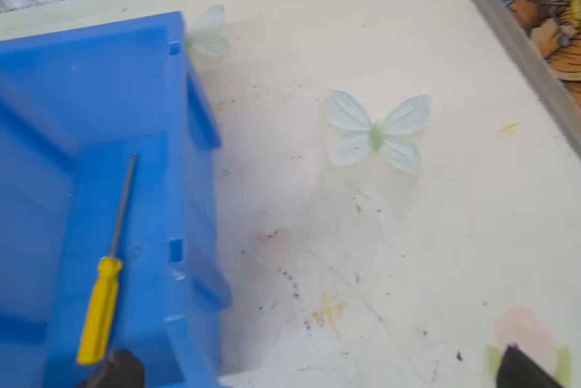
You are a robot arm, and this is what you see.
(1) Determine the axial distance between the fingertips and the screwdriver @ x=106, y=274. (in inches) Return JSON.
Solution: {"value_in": 5.8}
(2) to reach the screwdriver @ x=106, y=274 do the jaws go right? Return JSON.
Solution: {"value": false}
